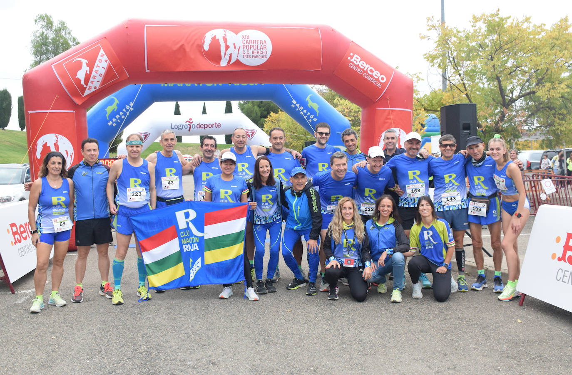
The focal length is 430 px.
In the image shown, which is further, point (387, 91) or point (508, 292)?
point (387, 91)

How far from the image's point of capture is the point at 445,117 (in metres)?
9.05

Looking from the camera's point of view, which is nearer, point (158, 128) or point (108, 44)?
point (108, 44)

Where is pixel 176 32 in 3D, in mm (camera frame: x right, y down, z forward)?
(-2106, -2996, 8375)

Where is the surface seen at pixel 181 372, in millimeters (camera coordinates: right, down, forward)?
(-808, 1437, 3367)

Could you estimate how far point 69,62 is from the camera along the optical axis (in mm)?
8109

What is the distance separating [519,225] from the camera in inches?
197

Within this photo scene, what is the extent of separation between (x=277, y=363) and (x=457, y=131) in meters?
6.86

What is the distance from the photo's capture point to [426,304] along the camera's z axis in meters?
4.91

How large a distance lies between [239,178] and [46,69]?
5027mm

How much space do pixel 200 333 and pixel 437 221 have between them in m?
2.99

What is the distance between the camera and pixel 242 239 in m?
5.46

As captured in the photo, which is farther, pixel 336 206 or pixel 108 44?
pixel 108 44

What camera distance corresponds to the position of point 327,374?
10.7 feet

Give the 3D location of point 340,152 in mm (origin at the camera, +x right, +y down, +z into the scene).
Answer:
(679, -439, 5430)

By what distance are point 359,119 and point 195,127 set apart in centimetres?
1332

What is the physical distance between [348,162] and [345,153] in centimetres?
36

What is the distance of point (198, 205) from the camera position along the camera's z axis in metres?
5.40

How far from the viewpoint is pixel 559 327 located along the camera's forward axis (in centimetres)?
411

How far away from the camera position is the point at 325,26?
900 cm

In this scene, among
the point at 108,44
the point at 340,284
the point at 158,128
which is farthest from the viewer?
the point at 158,128

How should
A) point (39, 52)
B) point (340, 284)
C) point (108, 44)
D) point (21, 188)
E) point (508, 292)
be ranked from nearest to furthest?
point (508, 292), point (340, 284), point (108, 44), point (21, 188), point (39, 52)

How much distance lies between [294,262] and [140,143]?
2435 mm
